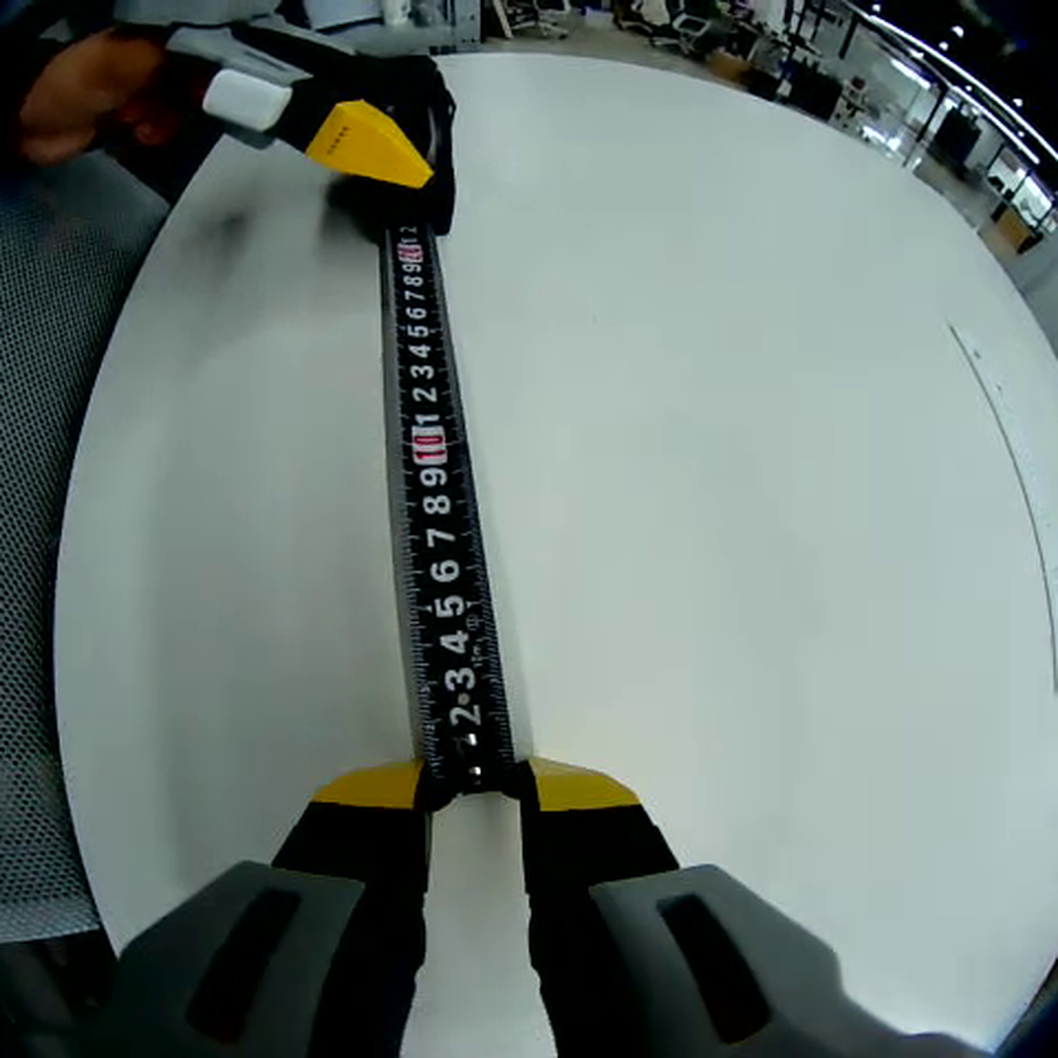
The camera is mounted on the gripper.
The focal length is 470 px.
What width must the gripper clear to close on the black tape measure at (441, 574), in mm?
23

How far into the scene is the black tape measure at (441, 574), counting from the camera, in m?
0.124

